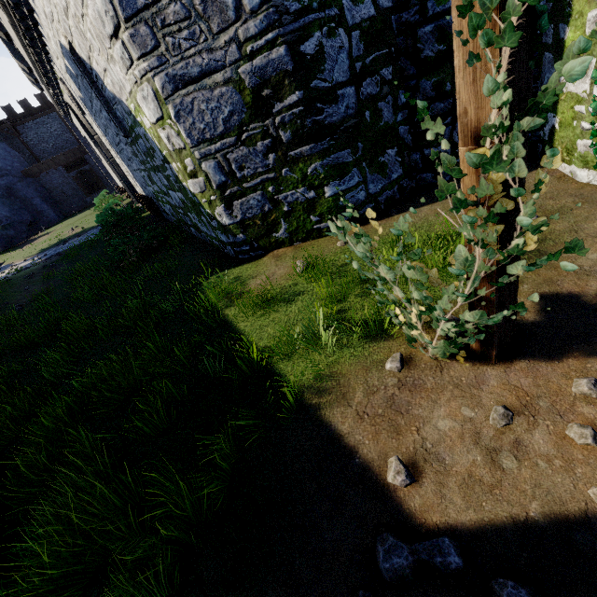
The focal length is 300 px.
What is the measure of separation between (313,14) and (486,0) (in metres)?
4.22

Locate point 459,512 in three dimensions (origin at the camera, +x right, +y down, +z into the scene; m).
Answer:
(1.14, 1.52, 2.12)

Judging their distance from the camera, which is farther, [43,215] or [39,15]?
[43,215]

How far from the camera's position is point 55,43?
31.2ft

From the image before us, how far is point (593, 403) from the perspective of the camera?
231 cm

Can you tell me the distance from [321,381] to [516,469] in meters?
1.89

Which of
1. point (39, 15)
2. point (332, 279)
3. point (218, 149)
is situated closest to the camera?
point (332, 279)

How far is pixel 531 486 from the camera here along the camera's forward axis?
6.81 ft

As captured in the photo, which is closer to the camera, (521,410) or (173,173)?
(521,410)

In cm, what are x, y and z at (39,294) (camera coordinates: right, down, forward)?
(-921, -15, 1062)

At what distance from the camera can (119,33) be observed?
479cm

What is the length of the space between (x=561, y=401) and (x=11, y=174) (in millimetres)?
47181

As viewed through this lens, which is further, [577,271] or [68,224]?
[68,224]

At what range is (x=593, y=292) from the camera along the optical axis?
308cm

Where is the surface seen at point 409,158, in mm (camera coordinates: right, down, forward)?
(2382, -3000, 6379)

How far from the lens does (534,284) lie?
345 cm

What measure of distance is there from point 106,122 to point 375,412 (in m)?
13.5

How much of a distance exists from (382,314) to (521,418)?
1.85m

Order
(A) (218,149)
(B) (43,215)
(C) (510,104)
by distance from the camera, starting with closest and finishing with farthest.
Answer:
(C) (510,104)
(A) (218,149)
(B) (43,215)

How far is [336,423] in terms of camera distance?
9.91ft

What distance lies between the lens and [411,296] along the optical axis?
8.86 ft

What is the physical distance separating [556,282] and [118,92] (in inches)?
349

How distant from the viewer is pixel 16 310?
9953 mm
